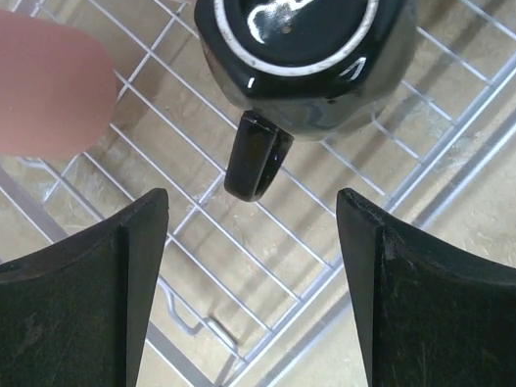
Operator: If the salmon tumbler seen at (14, 78) were slid sideways to the farther side edge of the photo, which edge would it reach, left or right?
Robot: right
Operator: Suppose the black mug seen at (303, 10) got nudged directly toward the salmon tumbler seen at (14, 78). Would it move to the left or right in the image?
Robot: left
